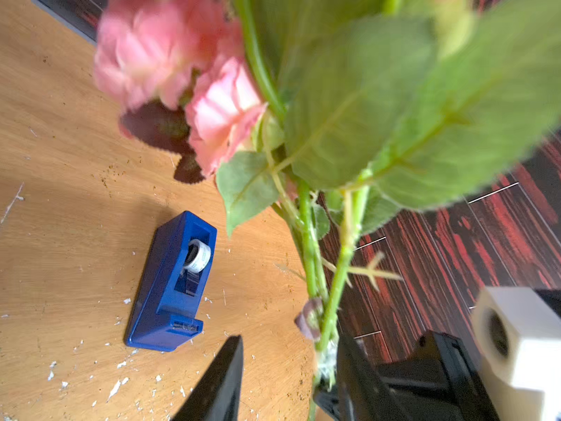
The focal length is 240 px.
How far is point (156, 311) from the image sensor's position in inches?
10.23

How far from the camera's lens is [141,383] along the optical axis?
26.2 centimetres

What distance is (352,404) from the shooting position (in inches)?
2.40

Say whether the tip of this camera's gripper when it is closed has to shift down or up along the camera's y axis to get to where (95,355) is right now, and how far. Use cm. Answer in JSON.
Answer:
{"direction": "down", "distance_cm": 8.6}

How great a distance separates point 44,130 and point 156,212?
0.502 ft

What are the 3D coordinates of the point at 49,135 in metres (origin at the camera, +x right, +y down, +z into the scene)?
(-0.275, -0.083, 0.285)

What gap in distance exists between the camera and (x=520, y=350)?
0.10 m

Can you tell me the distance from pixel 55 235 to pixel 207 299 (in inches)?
8.26

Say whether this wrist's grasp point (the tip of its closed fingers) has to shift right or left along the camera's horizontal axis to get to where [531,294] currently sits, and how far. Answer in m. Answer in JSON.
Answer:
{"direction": "right", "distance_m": 0.119}

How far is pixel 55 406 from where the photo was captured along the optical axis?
0.668 feet

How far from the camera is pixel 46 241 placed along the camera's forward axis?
242 mm

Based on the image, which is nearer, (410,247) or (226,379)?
(226,379)

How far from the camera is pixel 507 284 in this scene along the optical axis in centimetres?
53.8

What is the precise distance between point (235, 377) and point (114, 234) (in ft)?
0.97

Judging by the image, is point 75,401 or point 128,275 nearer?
point 75,401

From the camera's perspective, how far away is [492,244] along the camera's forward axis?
0.56m

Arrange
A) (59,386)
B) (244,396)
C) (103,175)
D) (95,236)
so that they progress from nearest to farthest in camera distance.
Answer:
(59,386)
(95,236)
(103,175)
(244,396)

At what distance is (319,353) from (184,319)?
22.5 cm

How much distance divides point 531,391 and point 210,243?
0.32 m

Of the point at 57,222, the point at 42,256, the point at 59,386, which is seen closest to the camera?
the point at 59,386

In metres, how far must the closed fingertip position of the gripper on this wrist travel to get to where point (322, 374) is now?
0.02

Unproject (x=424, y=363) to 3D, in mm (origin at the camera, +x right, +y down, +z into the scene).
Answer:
(99, 99, 160)

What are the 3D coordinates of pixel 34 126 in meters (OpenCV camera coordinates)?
(-0.283, -0.091, 0.276)

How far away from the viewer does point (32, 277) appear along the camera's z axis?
0.732 ft

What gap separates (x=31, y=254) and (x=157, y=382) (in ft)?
0.60

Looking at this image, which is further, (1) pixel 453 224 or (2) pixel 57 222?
(1) pixel 453 224

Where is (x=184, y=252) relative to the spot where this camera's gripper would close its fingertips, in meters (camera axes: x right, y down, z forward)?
(-0.119, -0.002, 0.196)
